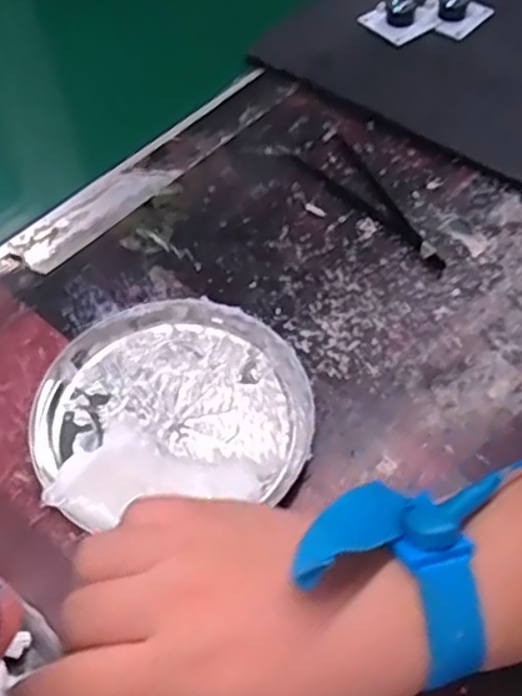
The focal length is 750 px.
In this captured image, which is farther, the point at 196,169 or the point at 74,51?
the point at 74,51

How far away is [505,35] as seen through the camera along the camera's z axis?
1.750 ft

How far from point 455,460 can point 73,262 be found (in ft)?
0.756

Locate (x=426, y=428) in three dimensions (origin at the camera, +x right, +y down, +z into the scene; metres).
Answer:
(0.076, 0.037, 0.354)

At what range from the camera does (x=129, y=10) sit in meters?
0.915

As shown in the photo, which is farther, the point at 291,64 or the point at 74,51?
the point at 74,51

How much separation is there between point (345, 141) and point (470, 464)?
223mm

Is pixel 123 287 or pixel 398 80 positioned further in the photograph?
pixel 398 80

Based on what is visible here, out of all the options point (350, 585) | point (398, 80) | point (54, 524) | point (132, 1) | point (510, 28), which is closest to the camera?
point (350, 585)

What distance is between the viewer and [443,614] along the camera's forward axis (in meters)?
0.231

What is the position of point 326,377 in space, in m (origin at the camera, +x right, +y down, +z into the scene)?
(0.032, 0.014, 0.372)

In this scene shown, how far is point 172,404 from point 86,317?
0.242 feet

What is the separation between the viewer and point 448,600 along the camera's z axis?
0.763 feet

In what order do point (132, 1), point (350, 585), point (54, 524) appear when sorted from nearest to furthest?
point (350, 585), point (54, 524), point (132, 1)

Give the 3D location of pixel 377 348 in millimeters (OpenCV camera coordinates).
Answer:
(58, 0, 381)

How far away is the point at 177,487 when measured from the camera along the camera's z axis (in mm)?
317

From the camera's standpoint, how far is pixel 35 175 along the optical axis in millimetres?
985

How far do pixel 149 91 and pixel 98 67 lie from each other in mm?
73

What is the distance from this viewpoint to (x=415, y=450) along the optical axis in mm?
348

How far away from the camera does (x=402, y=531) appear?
0.773 ft

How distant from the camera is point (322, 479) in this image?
0.341 m

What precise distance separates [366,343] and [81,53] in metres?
0.734

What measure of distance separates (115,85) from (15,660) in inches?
33.03
